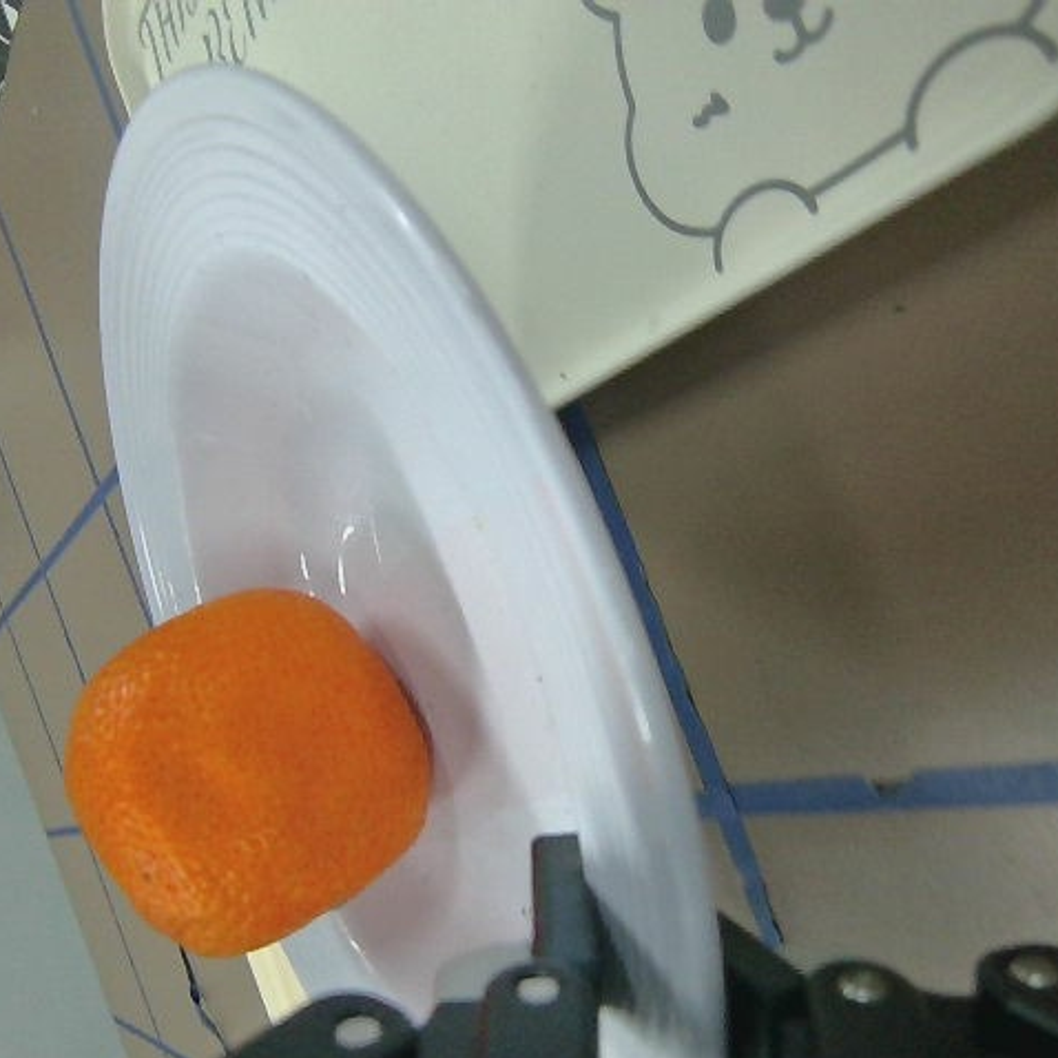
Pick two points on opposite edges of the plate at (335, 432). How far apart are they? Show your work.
Actual size ≈ 16.9 cm
Endpoints: (182, 75), (525, 941)
Size in pixels = √((525 - 182)² + (941 - 75)²) = 931 px
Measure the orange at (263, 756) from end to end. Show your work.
Actual size ≈ 6.6 cm
Endpoints: (96, 851), (395, 682)
Size in pixels = √((395 - 96)² + (851 - 682)²) = 343 px
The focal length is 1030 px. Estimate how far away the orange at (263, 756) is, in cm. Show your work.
Depth = focal length × actual size / size in pixels = 1030 × 6.6 / 343 = 19.8 cm
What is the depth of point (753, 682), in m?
0.276
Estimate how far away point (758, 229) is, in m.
0.237
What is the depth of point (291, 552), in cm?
25.7
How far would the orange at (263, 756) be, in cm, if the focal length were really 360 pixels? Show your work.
Depth = focal length × actual size / size in pixels = 360 × 6.6 / 343 = 6.9 cm
